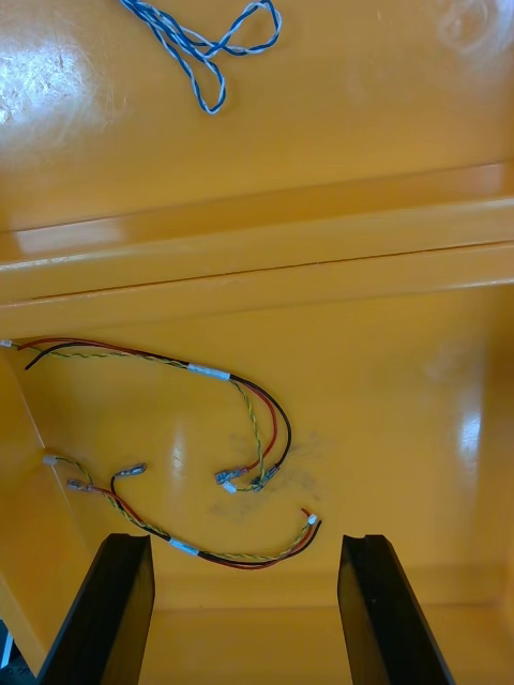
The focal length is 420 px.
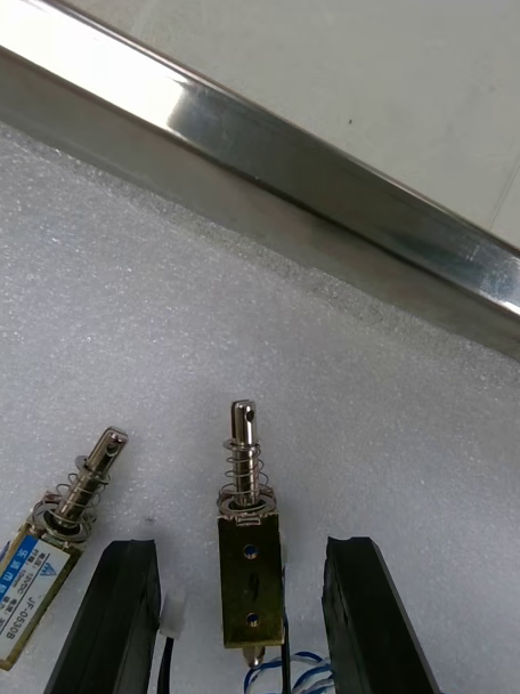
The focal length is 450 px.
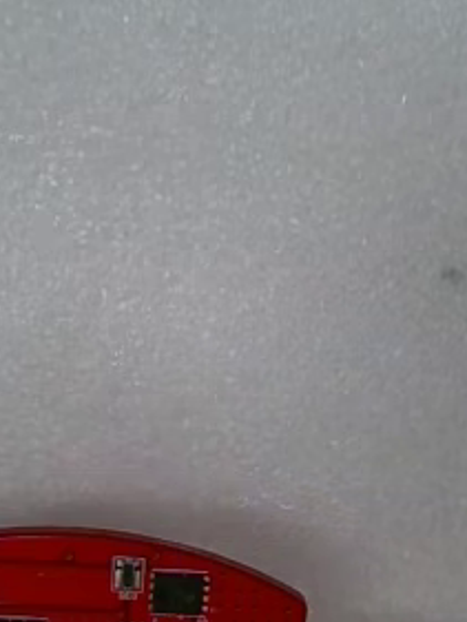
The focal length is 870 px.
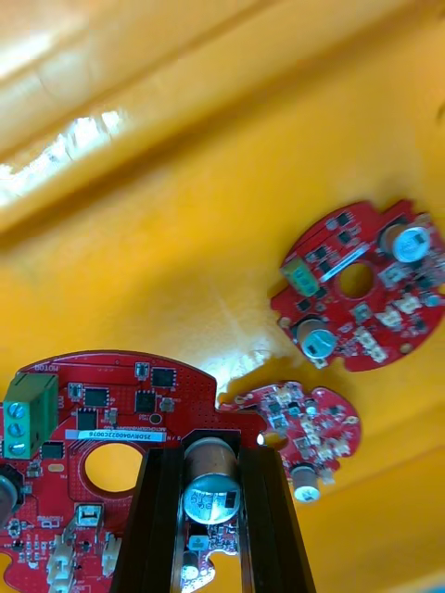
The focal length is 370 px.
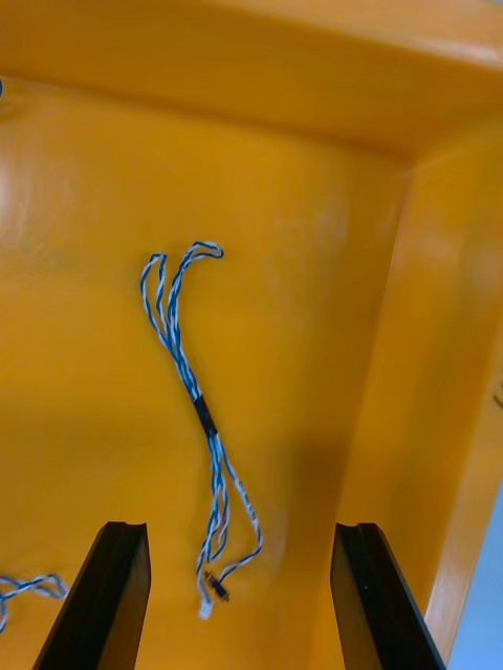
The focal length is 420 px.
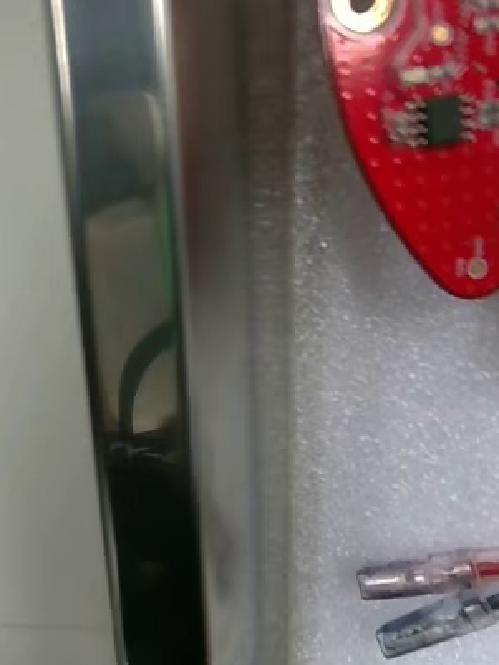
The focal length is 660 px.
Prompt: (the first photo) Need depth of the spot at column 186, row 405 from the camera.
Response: 25.1 centimetres

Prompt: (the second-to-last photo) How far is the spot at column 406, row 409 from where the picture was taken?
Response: 16.5 centimetres

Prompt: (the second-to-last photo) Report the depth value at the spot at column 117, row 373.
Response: 17.0 centimetres

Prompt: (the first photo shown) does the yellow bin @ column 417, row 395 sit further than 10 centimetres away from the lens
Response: yes

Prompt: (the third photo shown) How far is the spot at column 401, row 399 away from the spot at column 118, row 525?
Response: 4.2 centimetres

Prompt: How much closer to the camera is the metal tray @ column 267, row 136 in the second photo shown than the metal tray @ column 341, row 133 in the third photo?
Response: 3.1 centimetres

